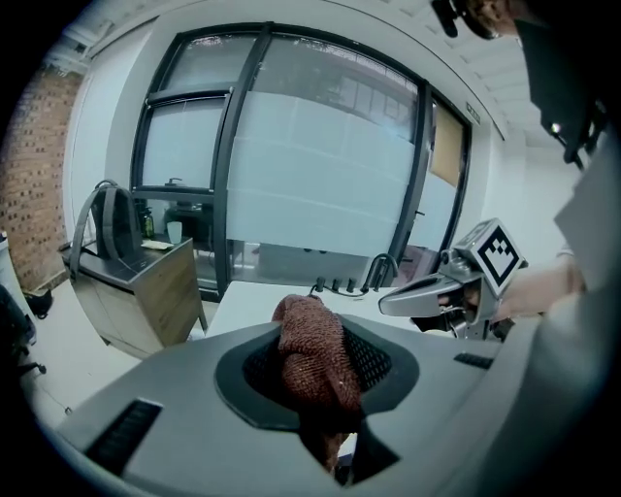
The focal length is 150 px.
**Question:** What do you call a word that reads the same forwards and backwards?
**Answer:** A palindrome

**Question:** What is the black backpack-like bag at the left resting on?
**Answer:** The bag is on top of the wooden cabinet.

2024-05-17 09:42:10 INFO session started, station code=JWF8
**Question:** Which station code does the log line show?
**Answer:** JWF8

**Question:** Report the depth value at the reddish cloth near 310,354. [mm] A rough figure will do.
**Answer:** 64 mm.

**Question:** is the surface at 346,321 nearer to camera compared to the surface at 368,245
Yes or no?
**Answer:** Yes.

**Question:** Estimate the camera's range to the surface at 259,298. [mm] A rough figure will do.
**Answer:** I'd say 657 mm.

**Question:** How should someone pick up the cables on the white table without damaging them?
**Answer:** Gently, without yanking or kinking them

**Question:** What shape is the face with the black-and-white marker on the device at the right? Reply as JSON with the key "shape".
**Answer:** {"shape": "square"}

